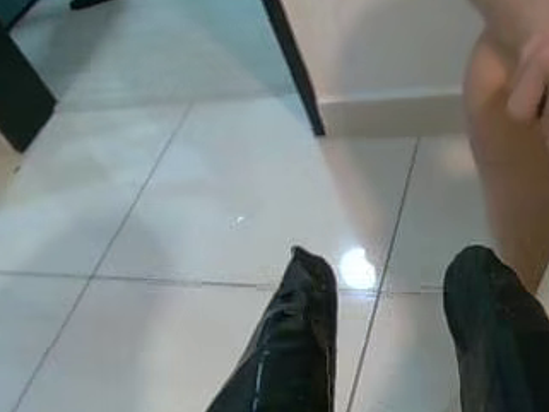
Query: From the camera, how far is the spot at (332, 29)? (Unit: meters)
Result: 1.026m
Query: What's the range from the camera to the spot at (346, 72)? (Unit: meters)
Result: 1.078m
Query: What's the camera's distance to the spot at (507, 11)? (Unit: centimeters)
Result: 44.7cm
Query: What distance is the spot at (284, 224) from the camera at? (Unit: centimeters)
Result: 107.6cm
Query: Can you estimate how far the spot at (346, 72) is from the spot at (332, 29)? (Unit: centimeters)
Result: 7.9cm
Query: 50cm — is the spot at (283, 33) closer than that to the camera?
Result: Nope
